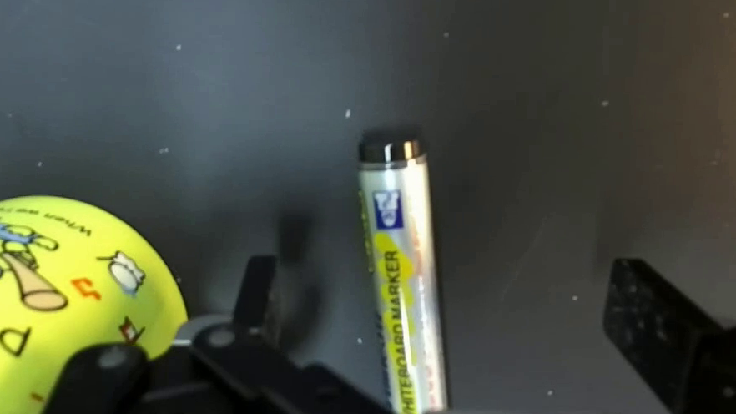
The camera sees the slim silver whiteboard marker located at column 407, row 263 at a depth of 16.5 cm.
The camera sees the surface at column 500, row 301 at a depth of 18.5 cm.
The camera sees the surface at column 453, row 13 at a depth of 16.5 cm.
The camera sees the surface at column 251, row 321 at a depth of 12.5 cm.
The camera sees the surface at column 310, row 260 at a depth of 18.2 cm.
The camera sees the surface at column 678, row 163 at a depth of 17.5 cm.
